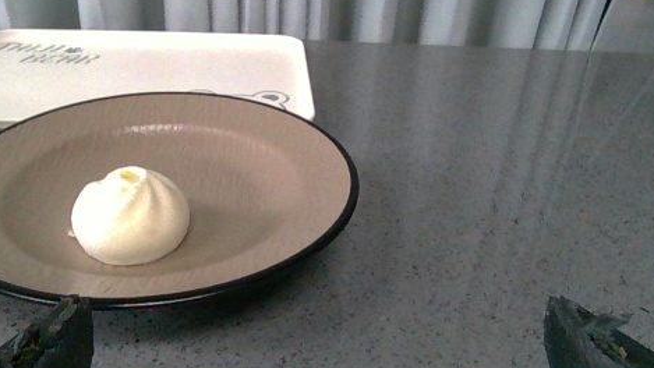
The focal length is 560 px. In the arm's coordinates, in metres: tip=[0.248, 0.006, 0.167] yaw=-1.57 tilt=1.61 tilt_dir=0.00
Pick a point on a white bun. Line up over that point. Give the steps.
White bun: pixel (130, 216)
Going straight down, the gripper lands: below the picture
Gap right in the picture: about -0.071 m
Gap up in the picture: about 0.146 m
Picture right, in the arm's axes = (cos(yaw), sin(yaw)) = (cos(-1.57), sin(-1.57)) = (0.001, -1.000)
Picture up, in the arm's axes = (-sin(yaw), cos(yaw)) = (1.000, 0.001)
Move = gap right * picture right + gap up * picture up = -0.071 * (0.001, -1.000) + 0.146 * (1.000, 0.001) = (0.146, 0.071) m
Goal = tip + move = (0.248, 0.006) + (0.146, 0.071) = (0.394, 0.077) m
Distance to move = sqrt(0.146^2 + 0.071^2) = 0.162 m
Lined up to begin with (within 0.02 m)? 0.162 >= 0.02, so no
